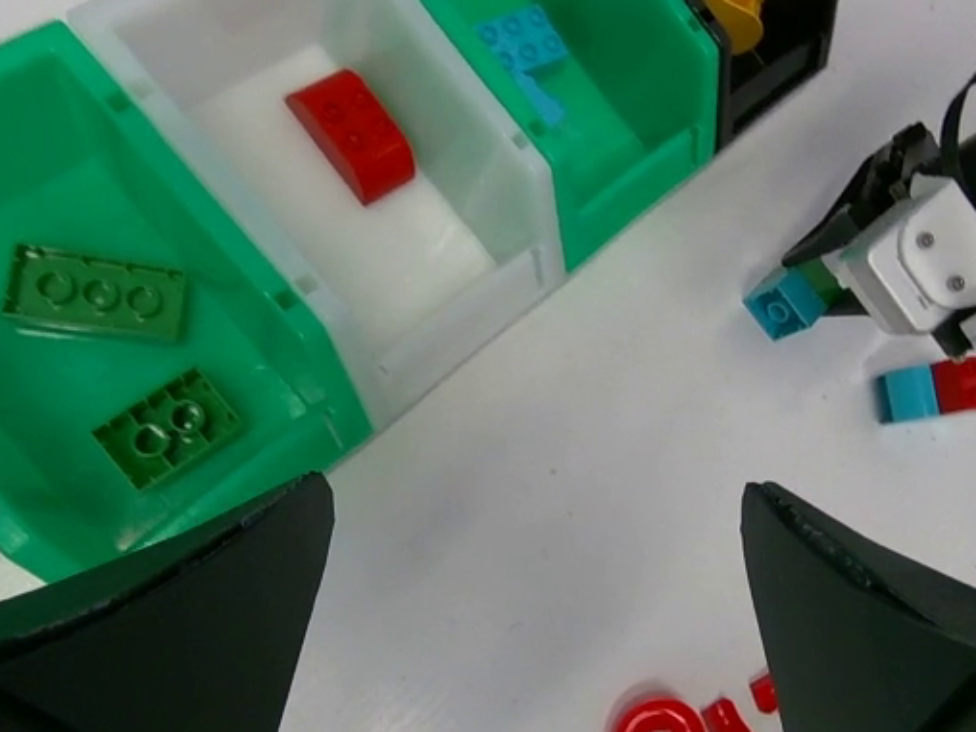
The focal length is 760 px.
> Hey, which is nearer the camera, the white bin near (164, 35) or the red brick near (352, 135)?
white bin
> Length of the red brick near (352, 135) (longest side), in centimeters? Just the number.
5.9
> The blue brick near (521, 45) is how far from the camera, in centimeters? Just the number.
39.4
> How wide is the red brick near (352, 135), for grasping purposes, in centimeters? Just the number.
3.6
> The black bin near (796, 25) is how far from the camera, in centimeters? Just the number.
45.5
